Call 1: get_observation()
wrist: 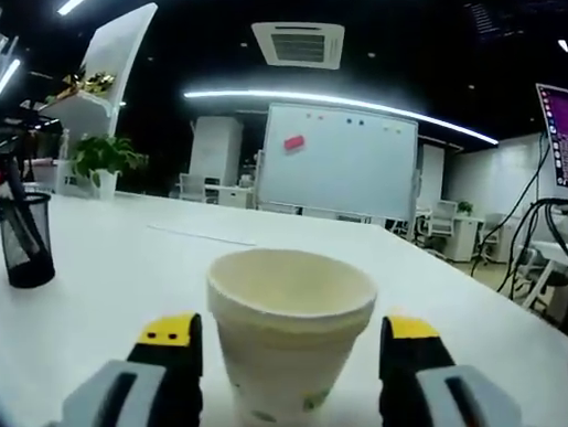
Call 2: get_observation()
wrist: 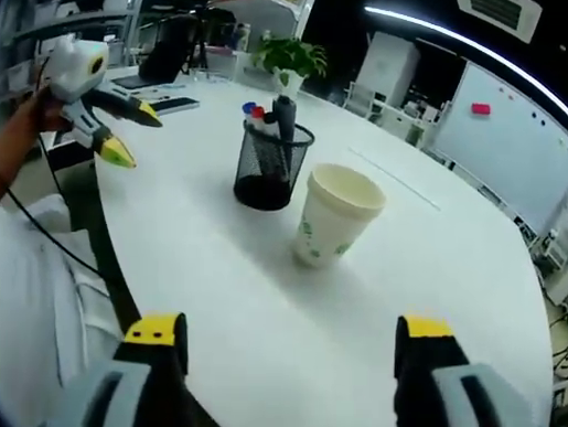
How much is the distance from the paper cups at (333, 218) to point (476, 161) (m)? Approximately 1.25 metres.
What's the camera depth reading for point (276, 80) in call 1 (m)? Its depth is about 3.39 metres.
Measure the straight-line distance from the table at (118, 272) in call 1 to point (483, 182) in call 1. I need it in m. 5.73 metres
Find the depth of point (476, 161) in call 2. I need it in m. Point (476, 161) in call 2 sits about 0.91 metres away.
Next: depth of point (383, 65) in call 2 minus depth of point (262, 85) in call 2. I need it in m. 3.41 metres farther.
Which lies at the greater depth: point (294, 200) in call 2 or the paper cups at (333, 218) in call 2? Farther: point (294, 200) in call 2
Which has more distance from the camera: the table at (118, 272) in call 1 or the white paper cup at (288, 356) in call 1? The more distant is the table.
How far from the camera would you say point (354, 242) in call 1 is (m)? The depth is 0.61 metres.
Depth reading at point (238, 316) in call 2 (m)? Point (238, 316) in call 2 sits about 0.18 metres away.
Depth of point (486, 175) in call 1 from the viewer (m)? Close to 3.54 metres.
